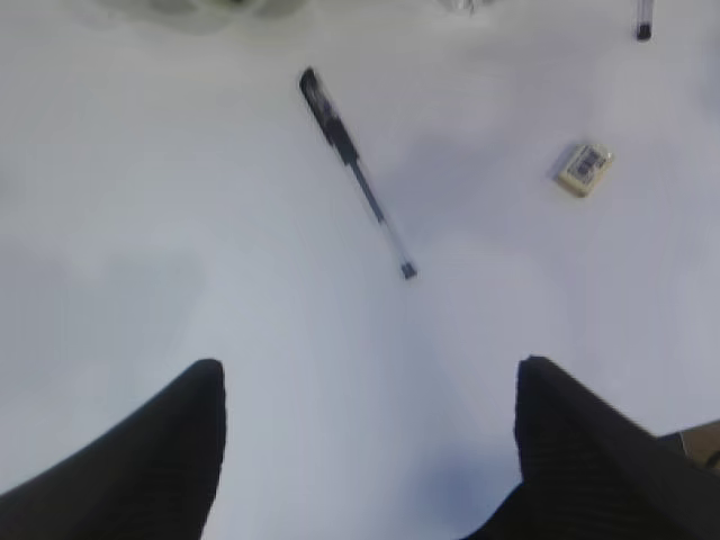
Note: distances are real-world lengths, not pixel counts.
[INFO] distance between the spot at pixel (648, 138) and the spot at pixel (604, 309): 4.6 inches.
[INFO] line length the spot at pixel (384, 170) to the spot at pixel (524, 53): 4.9 inches.
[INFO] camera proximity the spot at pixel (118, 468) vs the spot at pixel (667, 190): The spot at pixel (118, 468).
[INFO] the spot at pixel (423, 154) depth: 14.0 inches.
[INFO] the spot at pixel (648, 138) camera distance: 14.3 inches.
